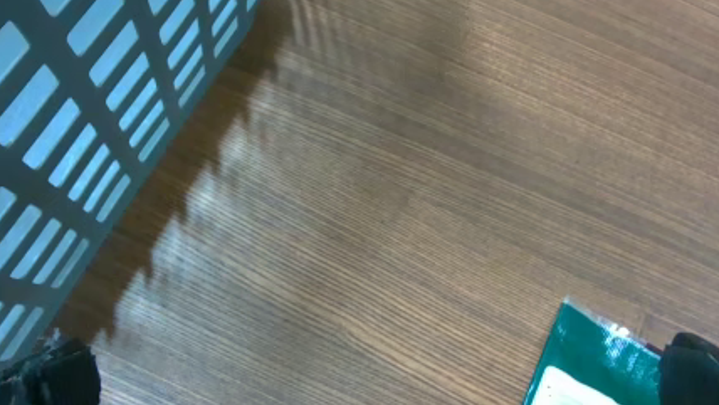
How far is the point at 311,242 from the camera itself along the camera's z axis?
33.2 centimetres

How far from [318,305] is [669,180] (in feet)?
0.83

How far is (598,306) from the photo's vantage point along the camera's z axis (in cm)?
33.4

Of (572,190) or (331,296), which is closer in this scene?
(331,296)

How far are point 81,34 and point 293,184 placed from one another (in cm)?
17.6

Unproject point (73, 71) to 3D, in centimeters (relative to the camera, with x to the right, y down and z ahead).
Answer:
(-9.7, -4.4, 18.6)

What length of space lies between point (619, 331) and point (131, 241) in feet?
0.97

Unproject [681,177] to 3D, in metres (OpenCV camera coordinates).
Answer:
(0.223, -0.017, 0.366)

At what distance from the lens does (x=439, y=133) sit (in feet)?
1.19

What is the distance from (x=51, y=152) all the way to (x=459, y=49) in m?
0.28

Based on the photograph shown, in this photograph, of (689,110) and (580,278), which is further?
(689,110)

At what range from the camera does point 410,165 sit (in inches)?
13.89

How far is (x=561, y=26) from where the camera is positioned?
396 mm

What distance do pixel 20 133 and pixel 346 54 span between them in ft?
0.78

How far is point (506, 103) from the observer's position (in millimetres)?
373

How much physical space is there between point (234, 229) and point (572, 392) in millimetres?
220

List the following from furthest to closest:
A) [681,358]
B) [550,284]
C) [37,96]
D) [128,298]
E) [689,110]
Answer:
[689,110], [550,284], [128,298], [37,96], [681,358]

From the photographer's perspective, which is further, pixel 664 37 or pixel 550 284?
pixel 664 37

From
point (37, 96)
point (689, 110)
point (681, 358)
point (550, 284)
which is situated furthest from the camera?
point (689, 110)

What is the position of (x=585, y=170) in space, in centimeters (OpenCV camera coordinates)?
(15.3, -2.2, 36.1)

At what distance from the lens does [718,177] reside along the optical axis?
0.37m

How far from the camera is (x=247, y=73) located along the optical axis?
0.36m

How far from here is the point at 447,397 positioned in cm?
31.2
